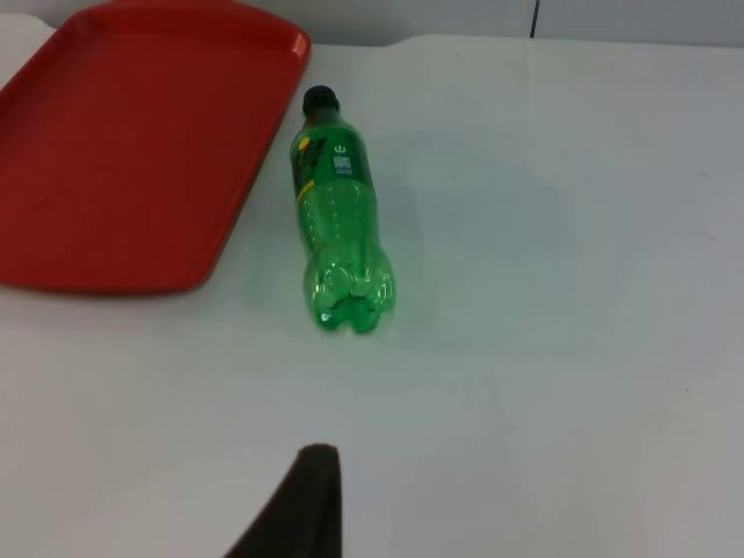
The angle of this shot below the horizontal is 48°.
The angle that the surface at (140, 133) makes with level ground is 0°.
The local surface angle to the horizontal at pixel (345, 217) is 8°.
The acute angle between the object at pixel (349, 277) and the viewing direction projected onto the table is 9°.
